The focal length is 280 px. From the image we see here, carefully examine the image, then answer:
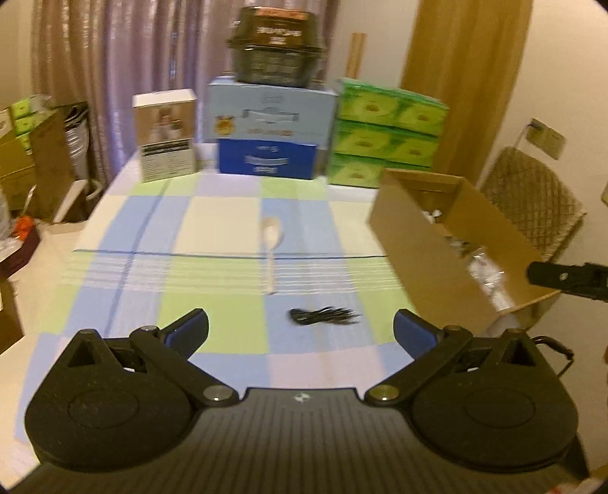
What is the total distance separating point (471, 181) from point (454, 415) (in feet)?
4.006

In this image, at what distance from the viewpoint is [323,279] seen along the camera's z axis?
1.449ft

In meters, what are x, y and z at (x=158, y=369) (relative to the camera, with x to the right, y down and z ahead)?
(-0.041, 0.037, 0.068)

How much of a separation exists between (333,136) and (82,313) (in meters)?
0.588

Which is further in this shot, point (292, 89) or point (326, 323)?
point (292, 89)

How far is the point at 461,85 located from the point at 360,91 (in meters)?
0.499

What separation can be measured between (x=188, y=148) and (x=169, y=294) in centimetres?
35.3

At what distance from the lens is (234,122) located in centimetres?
55.7

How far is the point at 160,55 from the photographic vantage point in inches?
43.93

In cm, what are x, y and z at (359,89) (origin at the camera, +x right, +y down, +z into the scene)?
(12.2, -32.2, 52.5)

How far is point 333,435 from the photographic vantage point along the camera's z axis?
47 mm

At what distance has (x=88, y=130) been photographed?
3.851ft

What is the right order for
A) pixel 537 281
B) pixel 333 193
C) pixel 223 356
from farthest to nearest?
pixel 333 193
pixel 223 356
pixel 537 281

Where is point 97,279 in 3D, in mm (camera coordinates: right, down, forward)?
(-319, 58, 357)

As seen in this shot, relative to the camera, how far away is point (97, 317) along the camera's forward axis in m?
0.310

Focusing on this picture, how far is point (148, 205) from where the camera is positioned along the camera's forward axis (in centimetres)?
51.0

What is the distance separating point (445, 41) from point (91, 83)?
1673mm

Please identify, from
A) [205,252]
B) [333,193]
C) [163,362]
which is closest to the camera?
[163,362]

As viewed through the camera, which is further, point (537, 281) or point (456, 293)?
point (456, 293)

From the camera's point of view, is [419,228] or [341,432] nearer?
[341,432]

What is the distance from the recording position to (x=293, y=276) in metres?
0.438

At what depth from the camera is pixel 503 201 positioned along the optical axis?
82.9 centimetres

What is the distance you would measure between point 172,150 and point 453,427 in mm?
645
